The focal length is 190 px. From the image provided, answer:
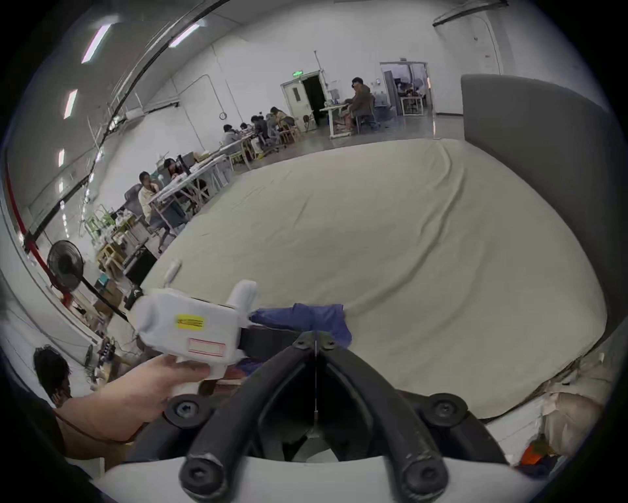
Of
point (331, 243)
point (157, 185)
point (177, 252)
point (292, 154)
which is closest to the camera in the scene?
point (331, 243)

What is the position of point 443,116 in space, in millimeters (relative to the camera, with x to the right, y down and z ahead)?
(4568, -4746, 4319)

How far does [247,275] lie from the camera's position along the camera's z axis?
0.525 metres

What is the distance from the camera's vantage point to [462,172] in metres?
0.591

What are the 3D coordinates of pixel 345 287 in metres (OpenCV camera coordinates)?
(0.069, 0.078, 0.400)

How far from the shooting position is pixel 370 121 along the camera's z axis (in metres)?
3.746

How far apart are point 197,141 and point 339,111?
6985 mm

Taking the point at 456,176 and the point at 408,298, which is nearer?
the point at 408,298

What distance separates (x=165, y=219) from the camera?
2004 mm

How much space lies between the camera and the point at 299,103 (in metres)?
5.347

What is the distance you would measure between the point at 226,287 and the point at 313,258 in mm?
278

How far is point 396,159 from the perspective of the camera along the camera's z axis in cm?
82.2

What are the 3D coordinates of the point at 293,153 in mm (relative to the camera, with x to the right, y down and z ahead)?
(-470, -2263, 3881)

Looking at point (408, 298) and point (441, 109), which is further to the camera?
point (441, 109)

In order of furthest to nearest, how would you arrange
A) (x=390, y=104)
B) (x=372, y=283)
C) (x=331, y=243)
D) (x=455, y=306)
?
(x=390, y=104), (x=331, y=243), (x=372, y=283), (x=455, y=306)

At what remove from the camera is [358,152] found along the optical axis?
1.049 metres

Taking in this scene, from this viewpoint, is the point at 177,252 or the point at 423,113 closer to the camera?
the point at 177,252

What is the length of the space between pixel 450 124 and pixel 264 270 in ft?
19.557

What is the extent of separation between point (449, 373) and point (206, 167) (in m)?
1.698

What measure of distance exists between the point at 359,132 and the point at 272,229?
14.252 ft

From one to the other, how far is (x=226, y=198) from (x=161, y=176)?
149.2cm

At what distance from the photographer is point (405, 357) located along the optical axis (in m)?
0.259

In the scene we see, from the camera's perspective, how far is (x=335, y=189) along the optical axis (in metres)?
0.745
